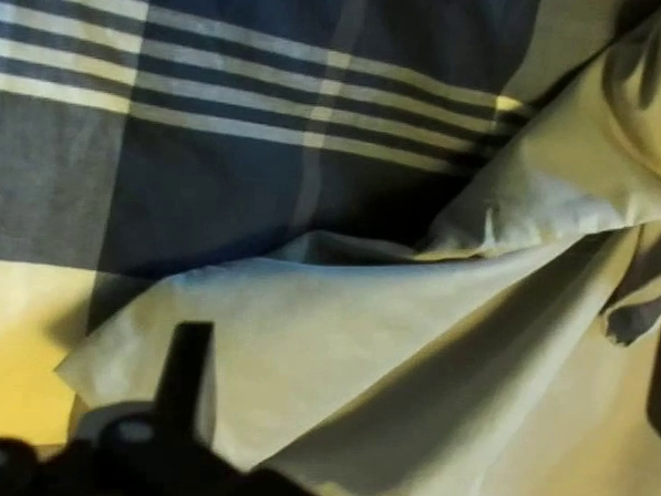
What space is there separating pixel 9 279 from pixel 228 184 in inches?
3.39

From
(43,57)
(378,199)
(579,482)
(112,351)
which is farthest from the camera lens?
(579,482)

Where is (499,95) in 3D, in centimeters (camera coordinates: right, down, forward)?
(6.9, -6.2, 34.0)

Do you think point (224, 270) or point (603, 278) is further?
point (603, 278)

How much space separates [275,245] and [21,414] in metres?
0.12

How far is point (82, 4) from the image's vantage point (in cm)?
25.5

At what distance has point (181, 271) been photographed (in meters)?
0.31

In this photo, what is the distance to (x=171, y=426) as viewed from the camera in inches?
4.55

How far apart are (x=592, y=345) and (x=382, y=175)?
0.17m

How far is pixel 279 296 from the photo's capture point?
0.984ft

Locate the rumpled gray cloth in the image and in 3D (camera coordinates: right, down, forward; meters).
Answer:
(557,361), at (0.102, 0.051, 0.374)

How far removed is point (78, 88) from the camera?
0.27 m

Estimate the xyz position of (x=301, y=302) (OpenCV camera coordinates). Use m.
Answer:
(-0.011, 0.020, 0.301)

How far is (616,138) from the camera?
34.5 cm

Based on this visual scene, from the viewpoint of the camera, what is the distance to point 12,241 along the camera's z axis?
0.28m

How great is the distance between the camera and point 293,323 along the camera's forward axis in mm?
300

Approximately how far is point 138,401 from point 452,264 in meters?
0.13

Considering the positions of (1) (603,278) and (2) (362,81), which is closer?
(2) (362,81)
